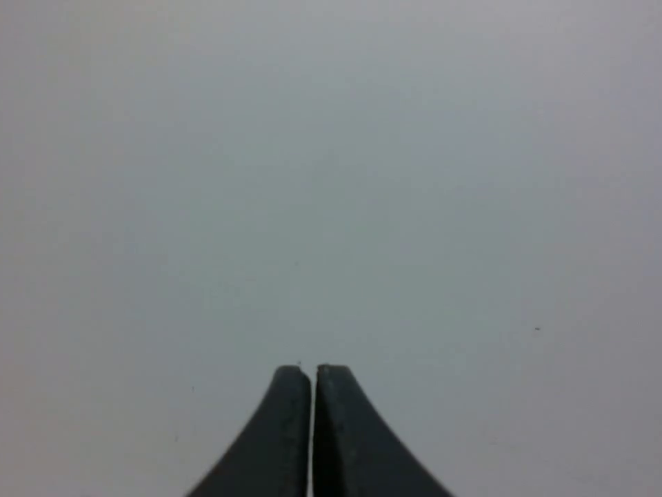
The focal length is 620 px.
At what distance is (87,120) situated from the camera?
31.3cm

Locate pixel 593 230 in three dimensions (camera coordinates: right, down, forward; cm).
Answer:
(12.2, -0.8, 29.6)

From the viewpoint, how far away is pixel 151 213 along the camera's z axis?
30.7cm

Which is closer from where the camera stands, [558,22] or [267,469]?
[267,469]

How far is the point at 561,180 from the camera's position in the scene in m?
0.30

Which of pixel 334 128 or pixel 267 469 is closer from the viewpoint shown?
pixel 267 469

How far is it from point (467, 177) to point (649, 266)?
9.1 cm

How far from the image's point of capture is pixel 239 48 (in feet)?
1.02

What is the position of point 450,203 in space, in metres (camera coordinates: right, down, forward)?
(0.057, -0.021, 0.300)

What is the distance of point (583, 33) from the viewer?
303 millimetres

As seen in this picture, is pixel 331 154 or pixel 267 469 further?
pixel 331 154

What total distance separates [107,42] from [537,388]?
27.0 centimetres

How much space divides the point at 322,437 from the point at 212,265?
21.3 cm

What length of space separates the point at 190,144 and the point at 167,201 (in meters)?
0.03

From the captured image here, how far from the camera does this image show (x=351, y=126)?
0.30 meters

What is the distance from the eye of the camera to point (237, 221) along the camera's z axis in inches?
11.99

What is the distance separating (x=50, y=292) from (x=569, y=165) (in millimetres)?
260

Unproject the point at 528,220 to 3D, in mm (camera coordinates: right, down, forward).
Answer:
(93, -13, 298)

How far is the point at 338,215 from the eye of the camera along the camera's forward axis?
11.90 inches

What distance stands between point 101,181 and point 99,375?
97 millimetres

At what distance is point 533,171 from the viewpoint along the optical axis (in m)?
0.30
